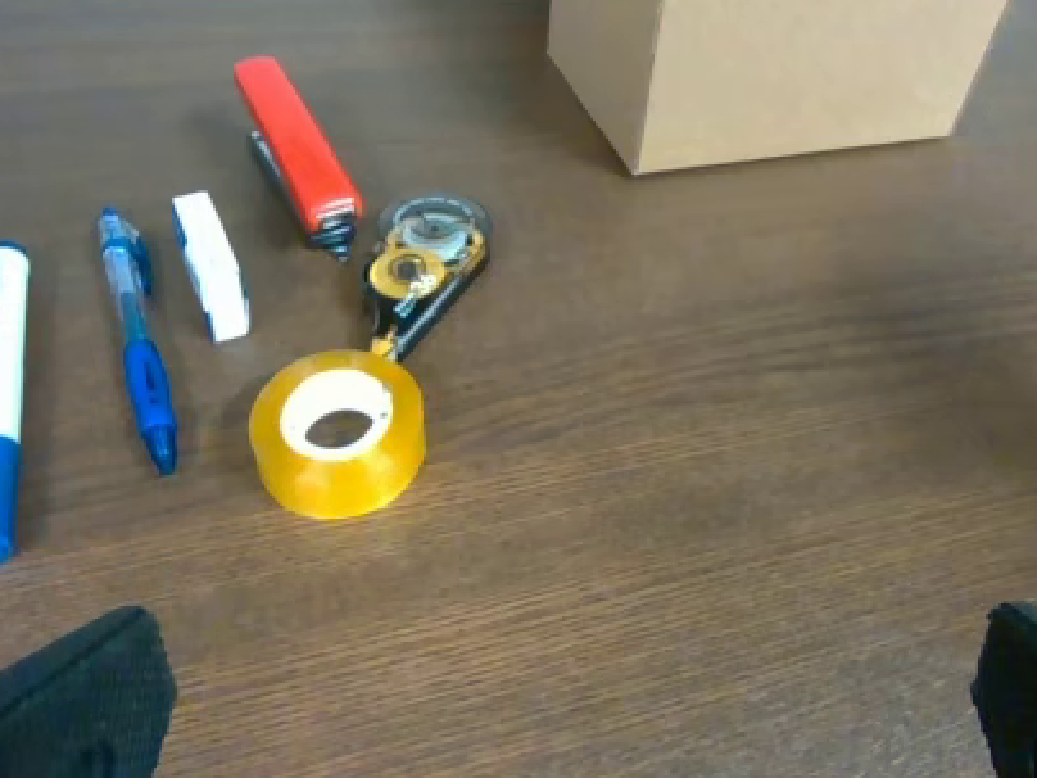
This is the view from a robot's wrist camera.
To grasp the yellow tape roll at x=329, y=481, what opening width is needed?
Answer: It's about 5 centimeters across.
